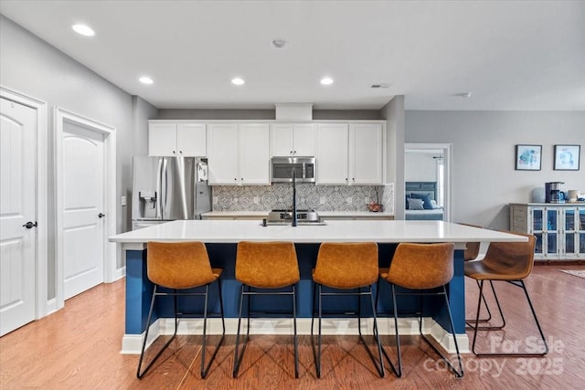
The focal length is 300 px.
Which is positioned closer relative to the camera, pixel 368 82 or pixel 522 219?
pixel 368 82

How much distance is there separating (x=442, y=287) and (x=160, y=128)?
446 centimetres

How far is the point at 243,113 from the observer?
16.5 feet

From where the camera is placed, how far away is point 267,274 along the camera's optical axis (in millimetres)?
1969

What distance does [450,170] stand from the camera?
5.18 metres

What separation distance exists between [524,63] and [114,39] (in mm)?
4235

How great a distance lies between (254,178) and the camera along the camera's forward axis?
481 cm

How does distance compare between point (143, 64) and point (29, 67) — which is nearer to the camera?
point (29, 67)

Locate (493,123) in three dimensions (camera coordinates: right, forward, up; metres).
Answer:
(3.51, 5.21, 1.25)

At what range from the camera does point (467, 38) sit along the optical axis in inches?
108

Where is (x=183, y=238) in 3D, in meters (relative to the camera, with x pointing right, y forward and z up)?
(-0.73, 2.00, -0.29)

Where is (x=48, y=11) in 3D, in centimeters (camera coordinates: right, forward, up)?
(-192, 235, 145)

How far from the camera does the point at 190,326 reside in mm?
2463

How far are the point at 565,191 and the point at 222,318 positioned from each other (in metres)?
6.19

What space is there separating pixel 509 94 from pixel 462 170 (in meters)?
1.36

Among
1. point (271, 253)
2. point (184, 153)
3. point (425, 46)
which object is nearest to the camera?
point (271, 253)

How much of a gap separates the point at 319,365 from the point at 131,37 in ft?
10.3

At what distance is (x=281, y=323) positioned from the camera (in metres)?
2.46

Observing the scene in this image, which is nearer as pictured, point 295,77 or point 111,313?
point 111,313

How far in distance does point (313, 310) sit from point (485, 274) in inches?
51.6

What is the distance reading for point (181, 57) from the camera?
123 inches

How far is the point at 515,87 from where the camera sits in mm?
4031

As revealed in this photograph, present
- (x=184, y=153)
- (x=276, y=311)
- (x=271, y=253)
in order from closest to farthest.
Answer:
(x=271, y=253)
(x=276, y=311)
(x=184, y=153)
